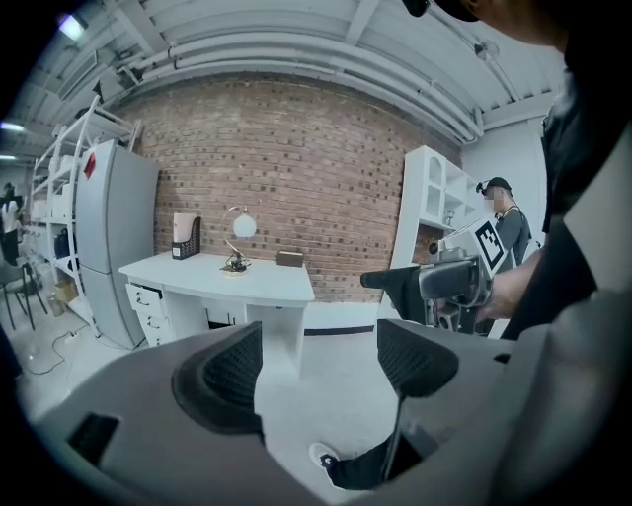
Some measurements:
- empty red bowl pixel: not in frame
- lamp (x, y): x=245, y=227
